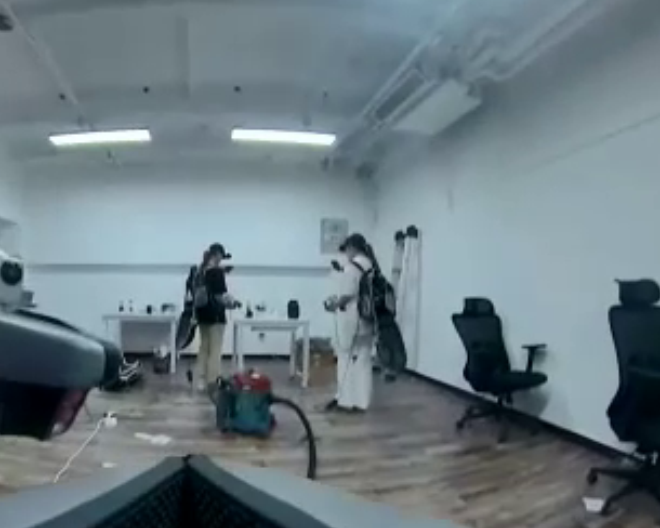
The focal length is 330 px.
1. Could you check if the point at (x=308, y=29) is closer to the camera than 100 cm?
No.
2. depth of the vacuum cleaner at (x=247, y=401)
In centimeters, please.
219.5 cm or so.
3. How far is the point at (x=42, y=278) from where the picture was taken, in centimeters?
Looks like 356.8 cm.
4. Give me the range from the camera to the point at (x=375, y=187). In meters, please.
I'd estimate 5.644 m.
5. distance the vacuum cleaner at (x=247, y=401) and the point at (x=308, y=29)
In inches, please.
The distance is about 131.3 in.
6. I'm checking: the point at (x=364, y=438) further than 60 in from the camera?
Yes.
